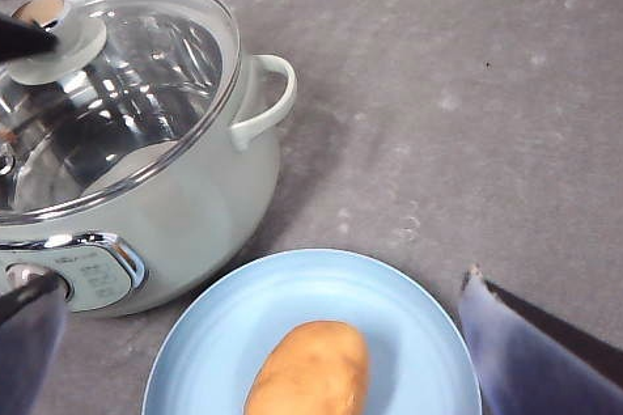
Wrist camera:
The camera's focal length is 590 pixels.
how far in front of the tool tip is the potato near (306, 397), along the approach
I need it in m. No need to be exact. 0.13 m or so.
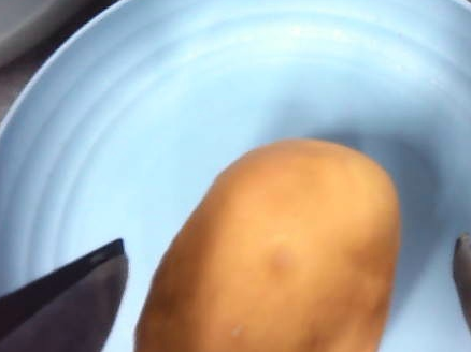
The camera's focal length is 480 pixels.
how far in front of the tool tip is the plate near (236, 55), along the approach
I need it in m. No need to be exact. 0.06 m or so.
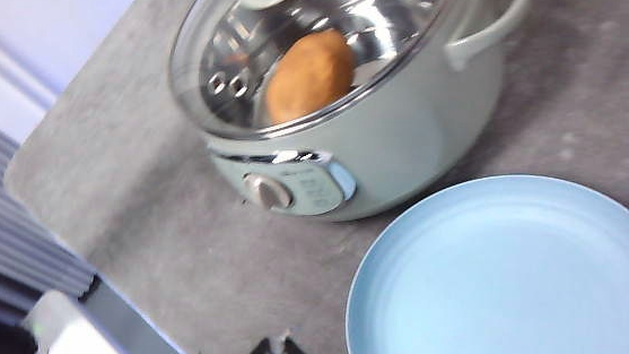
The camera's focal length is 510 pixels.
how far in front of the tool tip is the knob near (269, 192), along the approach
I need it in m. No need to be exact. 0.25 m or so.
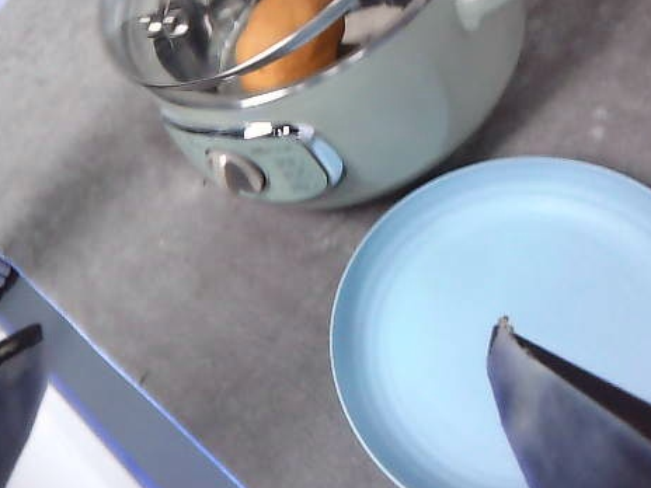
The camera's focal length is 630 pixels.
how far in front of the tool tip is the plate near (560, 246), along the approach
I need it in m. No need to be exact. 0.21 m or so.
